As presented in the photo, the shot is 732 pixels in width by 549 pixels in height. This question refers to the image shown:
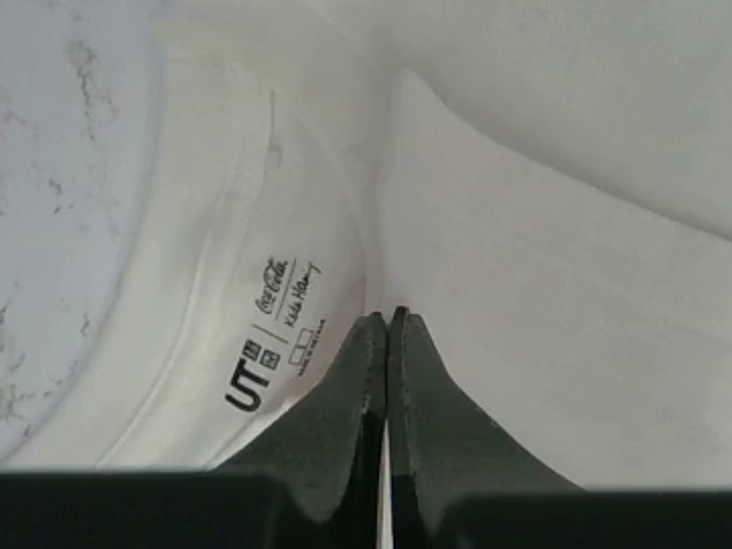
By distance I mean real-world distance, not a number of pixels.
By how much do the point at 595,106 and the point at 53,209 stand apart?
14.7 cm

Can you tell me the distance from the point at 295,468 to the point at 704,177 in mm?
172

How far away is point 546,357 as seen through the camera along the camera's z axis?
0.226 meters

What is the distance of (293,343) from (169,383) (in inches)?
1.49

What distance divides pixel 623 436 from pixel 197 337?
0.415 feet

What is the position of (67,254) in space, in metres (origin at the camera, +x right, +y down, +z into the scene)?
(-0.081, -0.006, 0.219)

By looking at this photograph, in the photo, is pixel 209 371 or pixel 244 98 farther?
pixel 209 371

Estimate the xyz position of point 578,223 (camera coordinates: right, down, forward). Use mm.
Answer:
(58, -14, 215)

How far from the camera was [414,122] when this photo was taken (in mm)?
208

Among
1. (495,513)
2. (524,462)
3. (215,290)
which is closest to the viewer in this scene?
(495,513)

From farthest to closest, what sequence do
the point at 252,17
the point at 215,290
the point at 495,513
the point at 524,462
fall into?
1. the point at 215,290
2. the point at 252,17
3. the point at 524,462
4. the point at 495,513

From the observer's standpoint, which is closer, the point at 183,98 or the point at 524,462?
the point at 524,462

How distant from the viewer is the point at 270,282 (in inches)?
8.61

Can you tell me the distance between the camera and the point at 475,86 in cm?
20.5

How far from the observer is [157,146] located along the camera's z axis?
0.209m

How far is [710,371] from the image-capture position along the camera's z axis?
0.227m

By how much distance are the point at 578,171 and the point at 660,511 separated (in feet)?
0.621

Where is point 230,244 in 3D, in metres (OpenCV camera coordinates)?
(-0.037, -0.008, 0.216)

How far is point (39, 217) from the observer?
0.708 ft

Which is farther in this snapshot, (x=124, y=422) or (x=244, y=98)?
(x=124, y=422)

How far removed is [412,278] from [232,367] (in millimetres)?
57

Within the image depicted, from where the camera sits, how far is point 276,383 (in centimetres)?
22.7

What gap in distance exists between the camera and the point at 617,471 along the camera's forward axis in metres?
0.236
